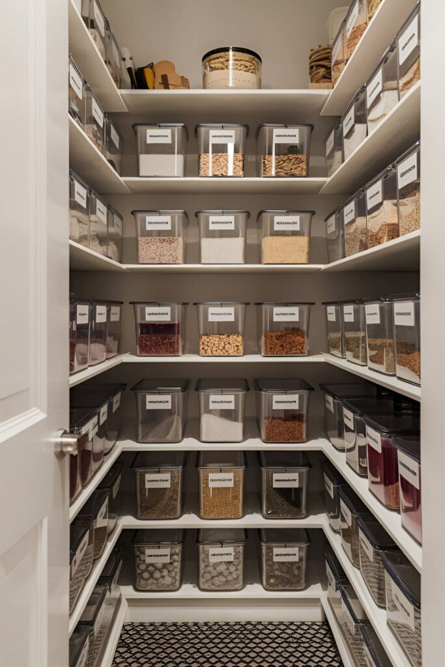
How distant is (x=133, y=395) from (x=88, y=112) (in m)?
1.34

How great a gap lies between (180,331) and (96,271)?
0.60 metres

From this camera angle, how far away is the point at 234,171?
2.08 m

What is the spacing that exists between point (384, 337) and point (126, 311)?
4.50ft

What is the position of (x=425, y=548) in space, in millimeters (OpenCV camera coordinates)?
(453, 480, 1061)

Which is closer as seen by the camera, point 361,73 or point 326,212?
point 361,73

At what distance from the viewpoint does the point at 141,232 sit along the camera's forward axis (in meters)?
2.08

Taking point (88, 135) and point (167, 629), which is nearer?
point (88, 135)

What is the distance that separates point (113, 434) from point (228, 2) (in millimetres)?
2155

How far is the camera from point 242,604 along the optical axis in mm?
2211

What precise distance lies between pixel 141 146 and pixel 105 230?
0.45 m

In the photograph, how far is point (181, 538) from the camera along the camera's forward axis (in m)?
2.16

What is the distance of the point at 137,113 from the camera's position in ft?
7.49

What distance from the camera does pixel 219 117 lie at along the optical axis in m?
2.32

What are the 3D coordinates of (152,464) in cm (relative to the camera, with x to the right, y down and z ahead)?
(-33, 61, 222)

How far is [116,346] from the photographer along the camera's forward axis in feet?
7.07

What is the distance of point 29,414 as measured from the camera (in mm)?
872

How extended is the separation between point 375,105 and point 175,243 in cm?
95

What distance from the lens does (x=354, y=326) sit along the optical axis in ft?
5.91

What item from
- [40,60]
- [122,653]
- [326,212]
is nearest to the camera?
[40,60]

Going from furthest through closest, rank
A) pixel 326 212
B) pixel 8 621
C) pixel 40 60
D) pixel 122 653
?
pixel 326 212
pixel 122 653
pixel 40 60
pixel 8 621

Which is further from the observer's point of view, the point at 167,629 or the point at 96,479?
the point at 167,629

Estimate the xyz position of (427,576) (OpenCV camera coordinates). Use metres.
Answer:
(0.46, 0.54, 1.06)
